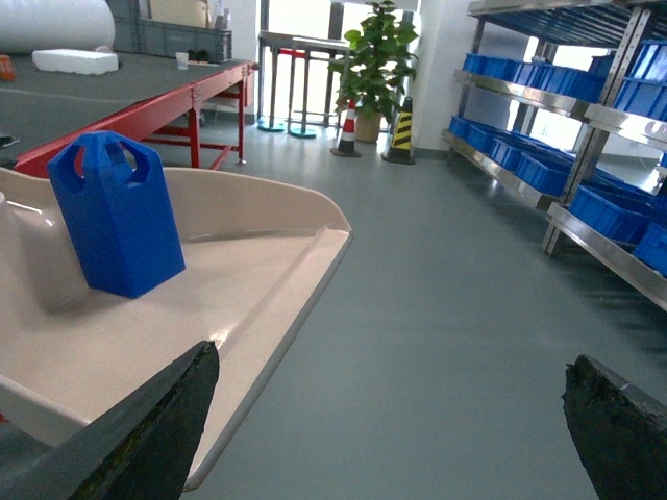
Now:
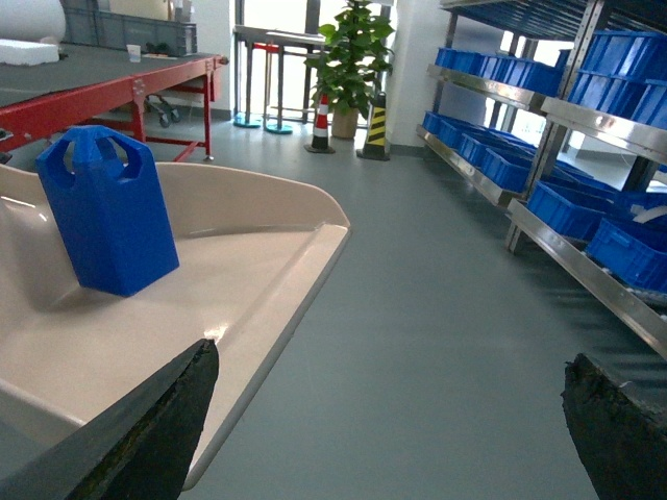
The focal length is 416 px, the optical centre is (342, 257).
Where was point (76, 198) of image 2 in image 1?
moved
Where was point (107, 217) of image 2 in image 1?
moved
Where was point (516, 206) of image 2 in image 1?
[557, 210]
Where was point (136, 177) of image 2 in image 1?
moved
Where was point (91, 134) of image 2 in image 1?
moved
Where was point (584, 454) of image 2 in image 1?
on the gripper
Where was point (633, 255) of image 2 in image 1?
out of view
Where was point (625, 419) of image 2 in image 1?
on the gripper
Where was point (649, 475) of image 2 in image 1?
on the gripper
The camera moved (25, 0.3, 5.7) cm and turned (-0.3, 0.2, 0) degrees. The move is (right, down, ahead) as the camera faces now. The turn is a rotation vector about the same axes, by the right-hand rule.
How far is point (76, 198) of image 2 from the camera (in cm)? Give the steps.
In image 1: it moved, so can't triangulate
Estimated depth ≈ 21.8 cm
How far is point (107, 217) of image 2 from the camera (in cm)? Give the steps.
In image 1: it moved, so can't triangulate
Estimated depth ≈ 22.1 cm
